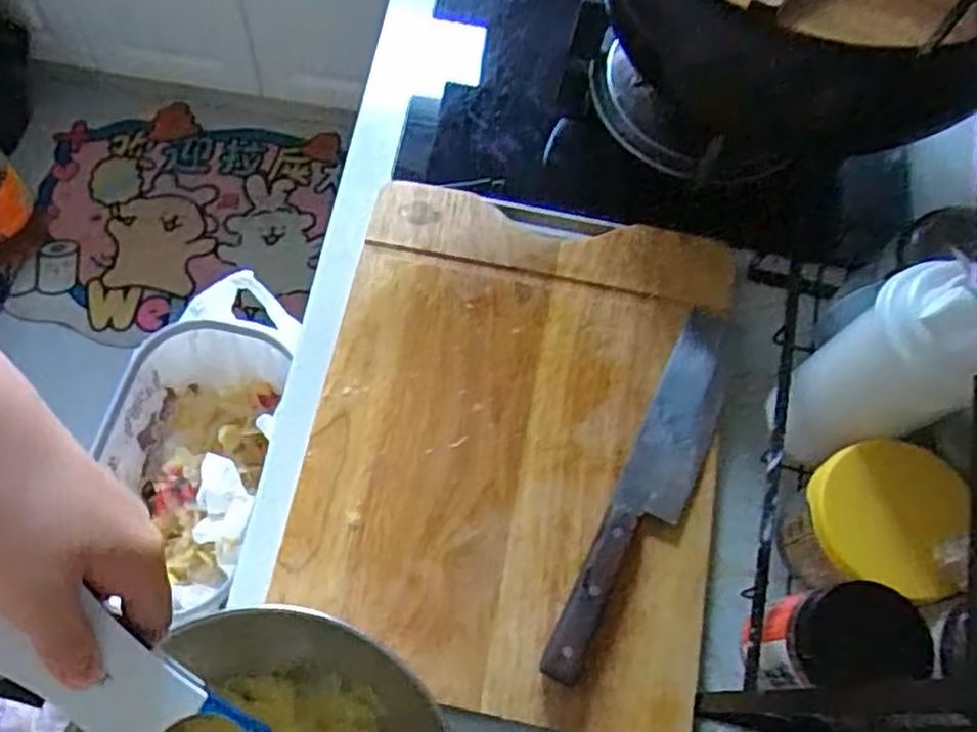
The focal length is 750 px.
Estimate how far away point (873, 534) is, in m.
0.419
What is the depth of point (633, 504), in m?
0.498
